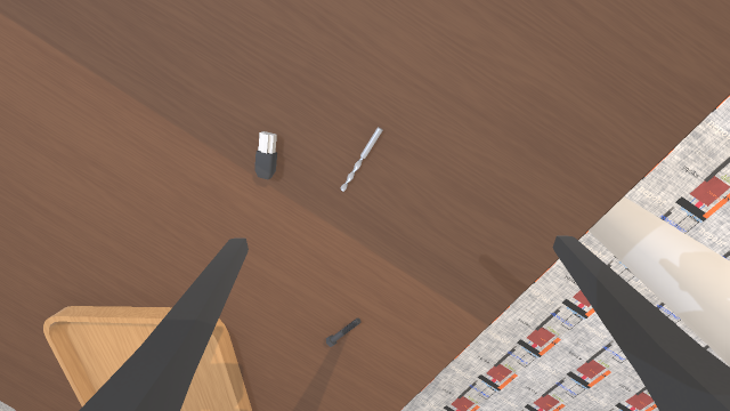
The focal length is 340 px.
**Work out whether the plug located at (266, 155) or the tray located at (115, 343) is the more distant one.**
tray

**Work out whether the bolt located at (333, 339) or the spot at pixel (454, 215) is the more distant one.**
bolt located at (333, 339)

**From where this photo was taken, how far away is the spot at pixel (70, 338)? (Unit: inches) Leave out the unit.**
16

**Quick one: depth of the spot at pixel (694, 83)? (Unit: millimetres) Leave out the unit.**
216

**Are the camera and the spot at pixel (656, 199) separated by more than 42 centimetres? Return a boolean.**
True

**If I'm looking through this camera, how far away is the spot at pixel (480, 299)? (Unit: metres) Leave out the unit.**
0.30

